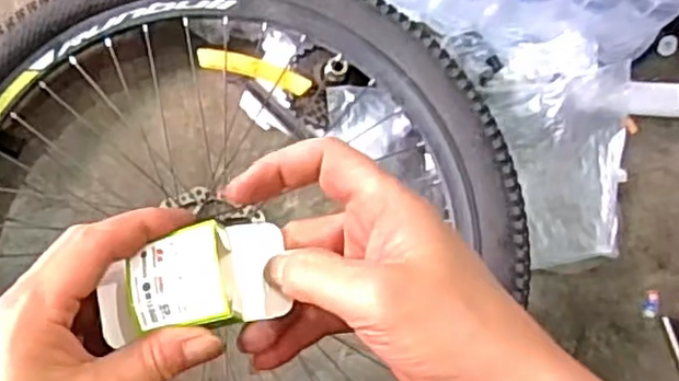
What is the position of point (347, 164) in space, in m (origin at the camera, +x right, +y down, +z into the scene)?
(0.002, -0.010, 0.325)

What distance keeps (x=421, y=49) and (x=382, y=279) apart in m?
0.584

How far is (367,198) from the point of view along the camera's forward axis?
12.66 inches

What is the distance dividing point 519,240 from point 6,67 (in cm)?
57.2

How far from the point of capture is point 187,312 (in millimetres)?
313

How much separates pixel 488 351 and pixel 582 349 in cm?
62.4

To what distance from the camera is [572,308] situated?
88.3cm

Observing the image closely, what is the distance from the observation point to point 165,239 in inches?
12.75

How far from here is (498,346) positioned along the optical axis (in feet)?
0.958

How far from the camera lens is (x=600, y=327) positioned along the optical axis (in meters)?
0.875

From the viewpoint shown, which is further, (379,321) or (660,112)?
(660,112)

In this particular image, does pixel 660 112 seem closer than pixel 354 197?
No

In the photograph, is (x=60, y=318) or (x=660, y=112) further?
(x=660, y=112)

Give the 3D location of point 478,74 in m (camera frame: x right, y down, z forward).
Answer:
(0.154, -0.130, 0.919)

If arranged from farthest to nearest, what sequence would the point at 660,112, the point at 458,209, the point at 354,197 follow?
the point at 660,112
the point at 458,209
the point at 354,197

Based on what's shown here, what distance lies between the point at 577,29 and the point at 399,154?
0.231 m

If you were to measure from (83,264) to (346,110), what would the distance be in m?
0.590

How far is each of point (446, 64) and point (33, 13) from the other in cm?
44.8

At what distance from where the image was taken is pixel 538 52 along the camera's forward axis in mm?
906

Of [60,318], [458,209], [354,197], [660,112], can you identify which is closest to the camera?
[60,318]

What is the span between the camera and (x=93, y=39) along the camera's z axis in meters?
0.816

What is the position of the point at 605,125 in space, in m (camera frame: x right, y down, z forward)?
(0.291, -0.069, 0.911)

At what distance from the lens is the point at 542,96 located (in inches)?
35.23
